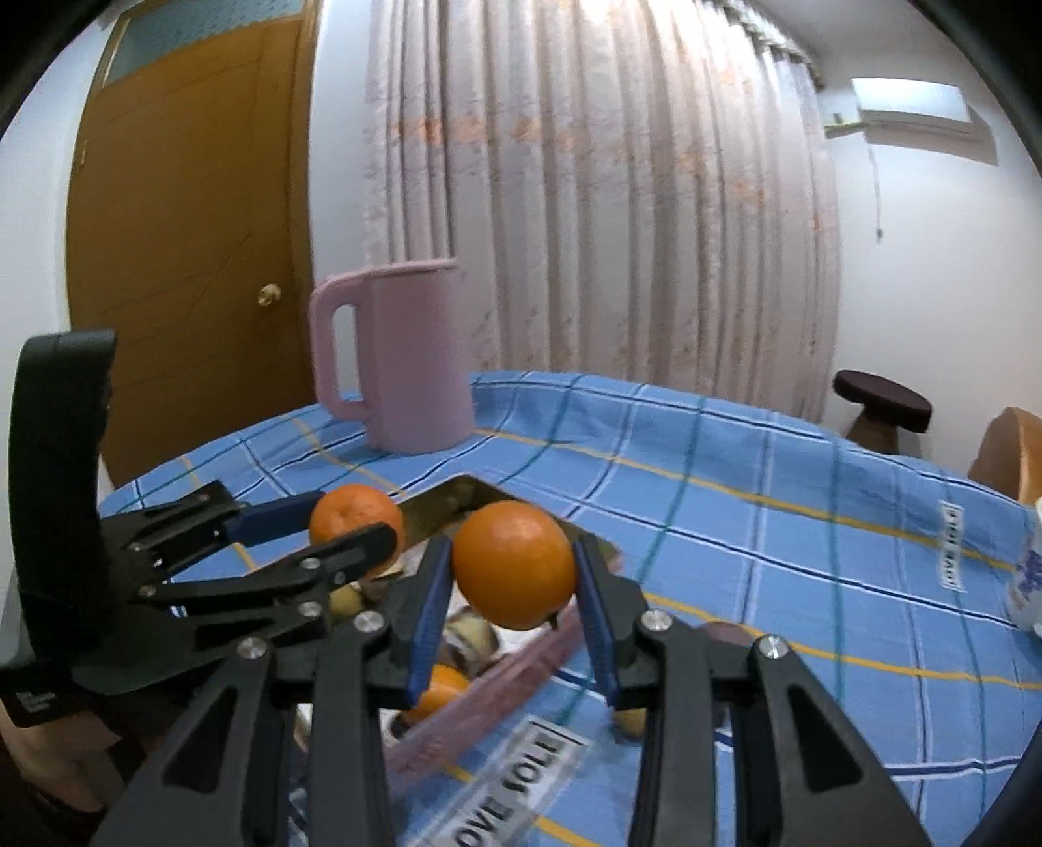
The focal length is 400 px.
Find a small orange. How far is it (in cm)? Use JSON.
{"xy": [512, 554], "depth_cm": 10.5}
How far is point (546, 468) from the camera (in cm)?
40.3
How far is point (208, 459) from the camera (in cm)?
38.6
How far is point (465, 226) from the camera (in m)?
0.943
